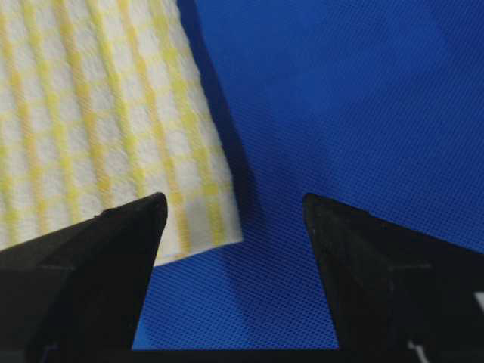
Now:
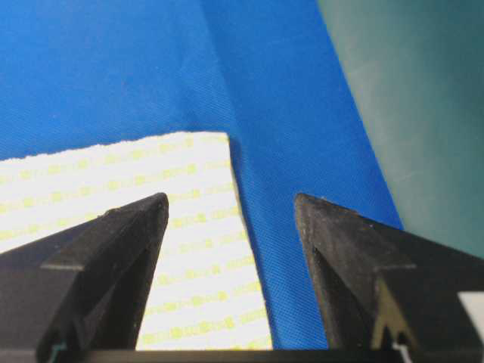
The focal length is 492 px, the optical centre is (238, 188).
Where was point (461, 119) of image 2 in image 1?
out of view
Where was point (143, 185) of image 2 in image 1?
out of view
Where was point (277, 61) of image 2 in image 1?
out of view
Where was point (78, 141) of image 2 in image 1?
out of view
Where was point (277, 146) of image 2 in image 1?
out of view
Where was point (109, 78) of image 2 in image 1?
out of view
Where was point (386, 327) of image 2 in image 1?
on the gripper
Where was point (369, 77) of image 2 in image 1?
out of view
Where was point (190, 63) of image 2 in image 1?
out of view
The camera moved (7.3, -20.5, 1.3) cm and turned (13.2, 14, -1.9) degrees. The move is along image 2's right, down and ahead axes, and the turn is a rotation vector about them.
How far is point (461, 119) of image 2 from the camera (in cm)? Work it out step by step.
Same point in image 1: out of view, so can't triangulate
Depth ≈ 30.7 cm
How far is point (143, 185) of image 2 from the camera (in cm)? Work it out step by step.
Same point in image 1: out of view, so can't triangulate
Depth ≈ 26.5 cm
